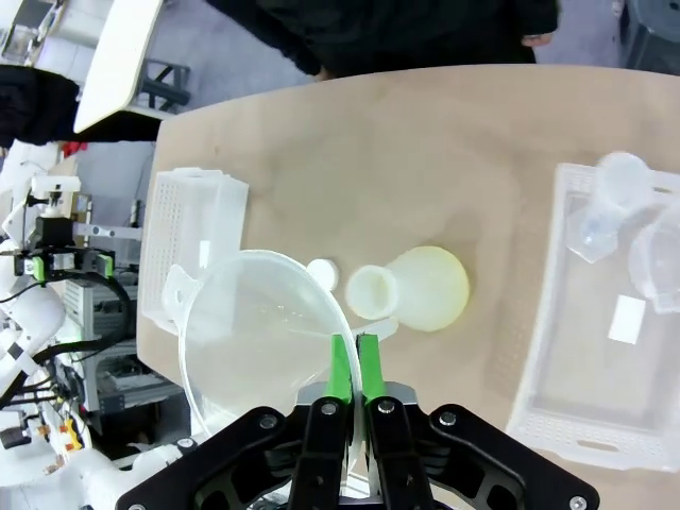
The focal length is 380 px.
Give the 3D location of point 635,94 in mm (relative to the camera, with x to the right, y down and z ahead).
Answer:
(354, -202, 334)

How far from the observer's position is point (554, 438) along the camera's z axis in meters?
0.334

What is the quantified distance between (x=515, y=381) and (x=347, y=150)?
38.8cm

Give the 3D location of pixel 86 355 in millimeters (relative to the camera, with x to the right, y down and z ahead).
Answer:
(-1164, 428, 1435)

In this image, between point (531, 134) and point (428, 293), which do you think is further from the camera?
point (531, 134)

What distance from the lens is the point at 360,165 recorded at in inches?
20.93

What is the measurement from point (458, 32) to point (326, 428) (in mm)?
543

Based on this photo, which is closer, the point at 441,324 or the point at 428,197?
the point at 441,324

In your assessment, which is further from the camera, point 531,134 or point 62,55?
point 62,55

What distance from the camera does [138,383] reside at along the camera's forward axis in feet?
5.803

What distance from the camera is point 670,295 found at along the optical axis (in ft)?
1.040

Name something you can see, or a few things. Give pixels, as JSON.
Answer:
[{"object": "clear funnel", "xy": [260, 329]}]

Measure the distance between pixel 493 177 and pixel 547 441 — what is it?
309mm

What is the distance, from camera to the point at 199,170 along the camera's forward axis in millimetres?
609

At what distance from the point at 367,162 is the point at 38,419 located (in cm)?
297.2

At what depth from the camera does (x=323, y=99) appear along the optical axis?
0.570m

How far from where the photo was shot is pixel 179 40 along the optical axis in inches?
90.25

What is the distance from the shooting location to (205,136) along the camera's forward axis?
2.374 ft
